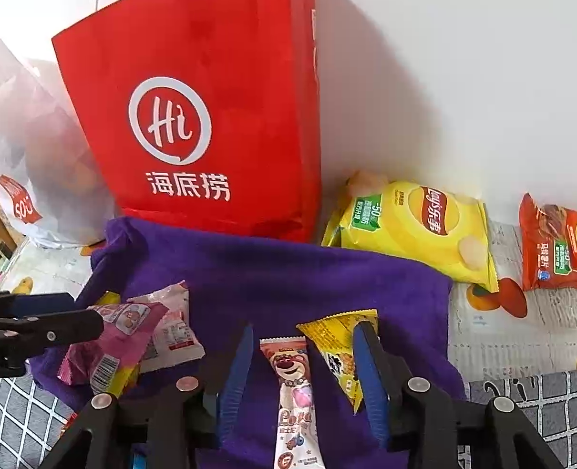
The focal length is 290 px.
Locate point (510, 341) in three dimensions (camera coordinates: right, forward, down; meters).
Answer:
(0.219, 0.214, 0.102)

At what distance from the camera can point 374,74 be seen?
9.92 inches

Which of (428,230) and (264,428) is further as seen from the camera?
(428,230)

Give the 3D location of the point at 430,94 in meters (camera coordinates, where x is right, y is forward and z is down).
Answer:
(0.142, 0.250, -0.145)

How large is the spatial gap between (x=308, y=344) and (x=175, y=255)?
6.72 inches

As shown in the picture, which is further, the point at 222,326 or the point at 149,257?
the point at 149,257

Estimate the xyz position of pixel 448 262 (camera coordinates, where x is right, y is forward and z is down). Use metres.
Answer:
(0.154, 0.252, 0.025)

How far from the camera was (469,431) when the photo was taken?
0.06m

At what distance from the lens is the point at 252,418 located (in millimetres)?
191

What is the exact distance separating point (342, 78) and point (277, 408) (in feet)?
1.00

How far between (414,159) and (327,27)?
6.87 inches

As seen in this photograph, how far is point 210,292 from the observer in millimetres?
273

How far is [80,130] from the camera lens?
0.933 ft

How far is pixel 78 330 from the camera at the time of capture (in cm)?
13.2

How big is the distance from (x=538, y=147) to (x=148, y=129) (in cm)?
41.5

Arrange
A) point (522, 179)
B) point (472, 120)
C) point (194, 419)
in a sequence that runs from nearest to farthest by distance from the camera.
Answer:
point (194, 419) → point (472, 120) → point (522, 179)

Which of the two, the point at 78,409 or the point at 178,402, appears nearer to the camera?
the point at 178,402

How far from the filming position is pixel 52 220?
28.8 centimetres

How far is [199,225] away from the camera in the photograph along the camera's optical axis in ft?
0.97

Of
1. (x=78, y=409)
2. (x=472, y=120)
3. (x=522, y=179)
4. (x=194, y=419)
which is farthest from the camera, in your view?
(x=522, y=179)

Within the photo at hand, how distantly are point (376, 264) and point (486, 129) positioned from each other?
0.20 metres

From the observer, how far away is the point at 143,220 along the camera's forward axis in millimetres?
311

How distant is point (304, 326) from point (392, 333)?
0.239 ft
